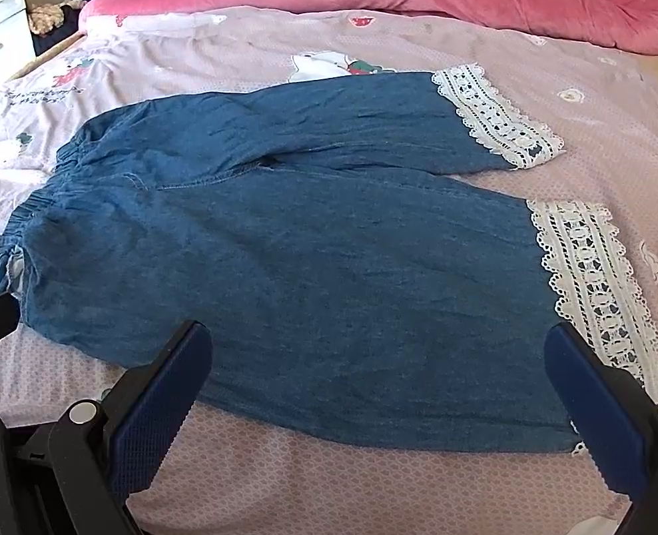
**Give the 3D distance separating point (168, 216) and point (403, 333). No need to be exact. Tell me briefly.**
Approximately 204 mm.

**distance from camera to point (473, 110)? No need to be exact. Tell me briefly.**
Its depth is about 405 mm.

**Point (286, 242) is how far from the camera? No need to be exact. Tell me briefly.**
About 274 mm from the camera.

